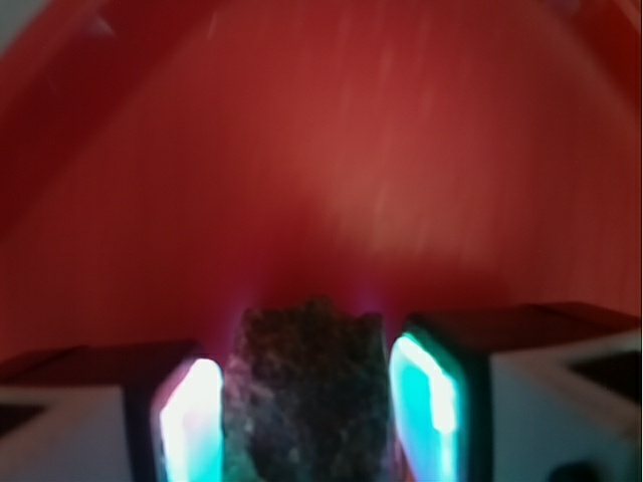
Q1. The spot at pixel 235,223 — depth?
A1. 7.0 centimetres

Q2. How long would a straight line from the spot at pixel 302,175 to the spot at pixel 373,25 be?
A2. 3.5 centimetres

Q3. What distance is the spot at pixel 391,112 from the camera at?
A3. 6.9 centimetres

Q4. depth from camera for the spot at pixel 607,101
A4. 6.7 centimetres

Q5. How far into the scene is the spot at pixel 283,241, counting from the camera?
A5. 7.1 centimetres

